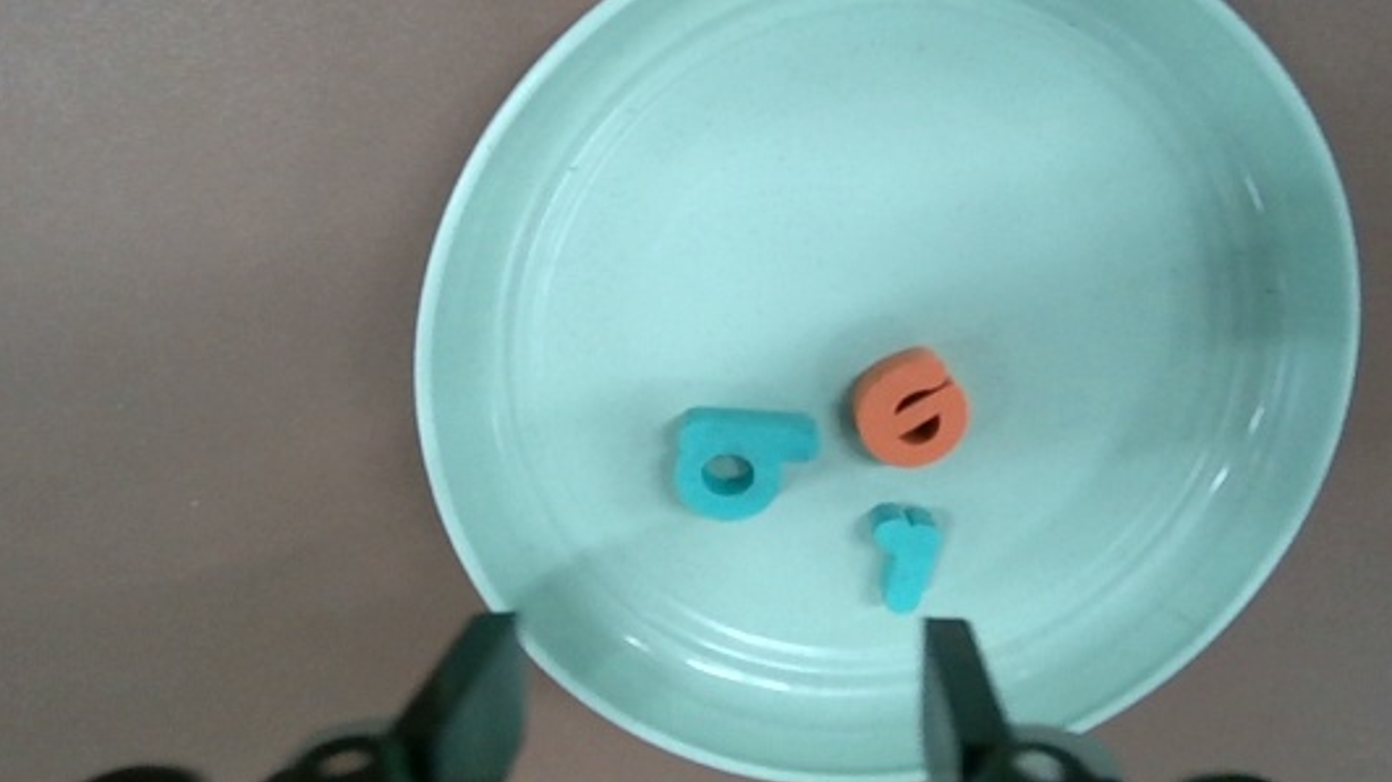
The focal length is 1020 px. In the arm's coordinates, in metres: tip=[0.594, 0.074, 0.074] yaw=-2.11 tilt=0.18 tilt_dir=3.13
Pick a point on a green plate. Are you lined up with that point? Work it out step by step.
Green plate: at (608, 189)
Where the gripper would land: (716, 482)
Gap right in the picture ≈ -0.019 m
Gap up in the picture ≈ 0.068 m
Picture right, in the arm's axes = (cos(yaw), sin(yaw)) = (cos(-2.11), sin(-2.11)) = (-0.513, -0.858)
Picture up, in the arm's axes = (-sin(yaw), cos(yaw)) = (0.858, -0.513)
Move = gap right × picture right + gap up × picture up = -0.019 × (-0.513, -0.858) + 0.068 × (0.858, -0.513) = (0.068, -0.019) m
Target = tip + move = (0.594, 0.074) + (0.068, -0.019) = (0.662, 0.055) m
Distance to move = √(0.068² + (-0.019)²) = 0.071 m
Lined up (within 0.02 m)? 0.071 ≥ 0.02, so no
